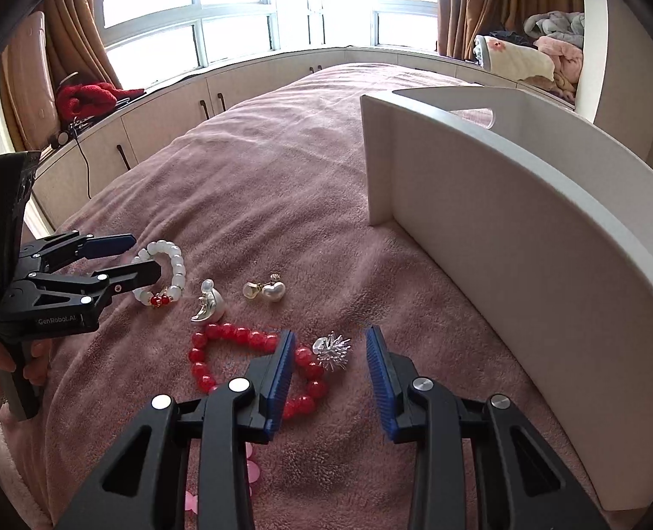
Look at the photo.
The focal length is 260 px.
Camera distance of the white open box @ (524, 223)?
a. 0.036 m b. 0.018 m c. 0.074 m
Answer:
c
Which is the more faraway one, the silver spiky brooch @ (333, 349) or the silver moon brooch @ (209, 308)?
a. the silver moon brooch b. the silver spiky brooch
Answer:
a
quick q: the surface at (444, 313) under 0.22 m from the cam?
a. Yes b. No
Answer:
a
